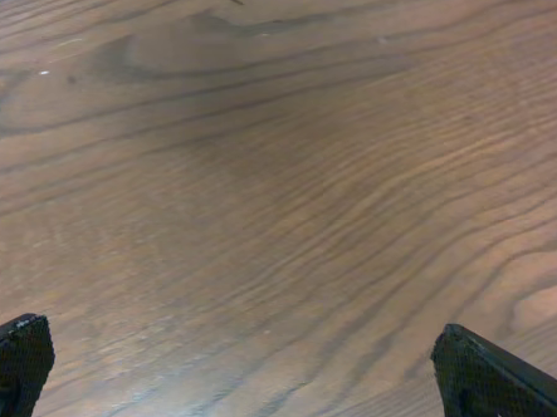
1. whether point (440, 97) is farther from the viewer than point (50, 151)
yes
2. Tell me how far into the scene point (512, 171) sits, measured from the camera. Use centimeters. Leave out the unit.
29.7
3. Estimate depth: point (408, 293). Use centimeters. Leave out the unit.
27.3
4. What is the depth value of point (69, 348) (centimeters)? Leave out the unit.
24.1
5. Camera-to-point (433, 319) range (centimeters)? Leave out the unit.
27.2
6. Find the depth of point (103, 206). Use centimeters. Leave out the unit.
25.8
